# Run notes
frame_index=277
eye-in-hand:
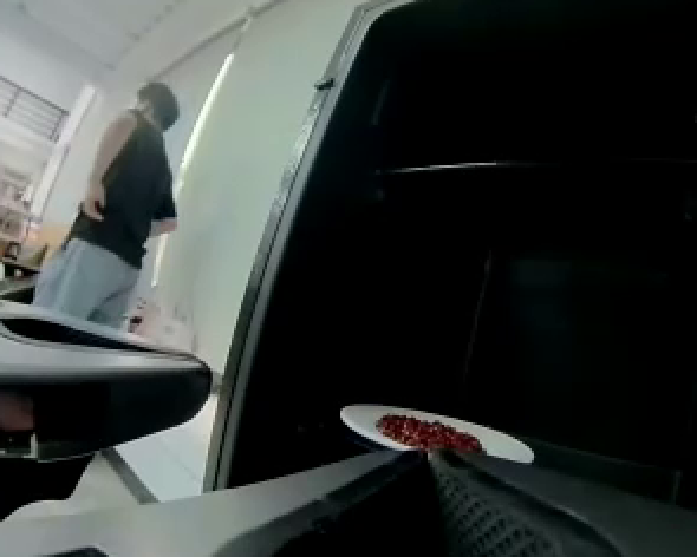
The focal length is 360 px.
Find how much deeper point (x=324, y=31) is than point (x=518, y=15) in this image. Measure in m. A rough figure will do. 1.1m
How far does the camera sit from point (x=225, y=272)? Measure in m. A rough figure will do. 1.4m
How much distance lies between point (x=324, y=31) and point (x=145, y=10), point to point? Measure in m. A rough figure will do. 2.3m
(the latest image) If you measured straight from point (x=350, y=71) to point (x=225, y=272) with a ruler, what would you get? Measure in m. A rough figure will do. 1.2m
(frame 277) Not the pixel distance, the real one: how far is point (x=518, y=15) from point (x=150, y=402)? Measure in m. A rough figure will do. 0.4m
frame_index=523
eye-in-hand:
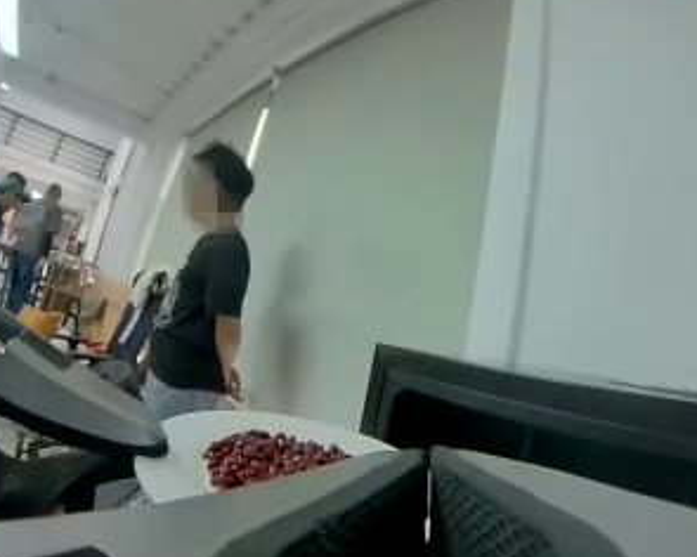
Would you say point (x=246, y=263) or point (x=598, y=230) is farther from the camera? point (x=246, y=263)
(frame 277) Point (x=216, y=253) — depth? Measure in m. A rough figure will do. 1.5m
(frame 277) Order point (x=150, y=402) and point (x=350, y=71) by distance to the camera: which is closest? point (x=150, y=402)
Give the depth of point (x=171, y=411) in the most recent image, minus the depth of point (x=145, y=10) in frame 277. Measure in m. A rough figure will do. -1.3m
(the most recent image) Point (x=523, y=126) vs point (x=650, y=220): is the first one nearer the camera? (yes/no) no
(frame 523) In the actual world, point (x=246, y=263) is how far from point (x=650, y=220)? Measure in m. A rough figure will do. 1.2m
